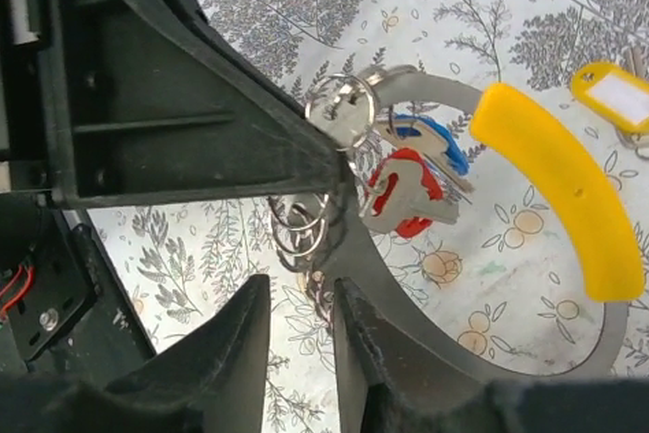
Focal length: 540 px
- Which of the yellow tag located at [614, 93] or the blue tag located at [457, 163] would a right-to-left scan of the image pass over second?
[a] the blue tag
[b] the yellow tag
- a
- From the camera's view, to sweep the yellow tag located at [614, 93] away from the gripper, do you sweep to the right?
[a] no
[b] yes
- b
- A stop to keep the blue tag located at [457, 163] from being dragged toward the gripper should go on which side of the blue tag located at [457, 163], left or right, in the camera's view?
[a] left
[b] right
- a
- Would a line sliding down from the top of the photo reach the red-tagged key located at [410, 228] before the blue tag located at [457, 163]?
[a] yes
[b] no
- b
